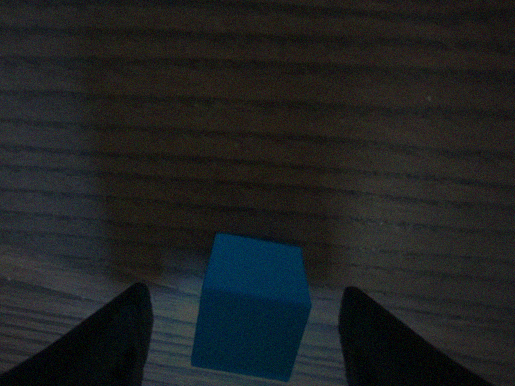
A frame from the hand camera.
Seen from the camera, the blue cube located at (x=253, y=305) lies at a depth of 8.2 cm.
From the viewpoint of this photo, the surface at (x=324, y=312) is 11.5 cm away.
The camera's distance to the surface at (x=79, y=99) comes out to 9.2 cm.
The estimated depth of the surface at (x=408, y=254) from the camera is 10.7 cm.
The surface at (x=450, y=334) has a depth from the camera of 11.7 cm.
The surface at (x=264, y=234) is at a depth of 10.5 cm.
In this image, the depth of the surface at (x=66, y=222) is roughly 10.3 cm.
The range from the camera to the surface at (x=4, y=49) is 8.8 cm.
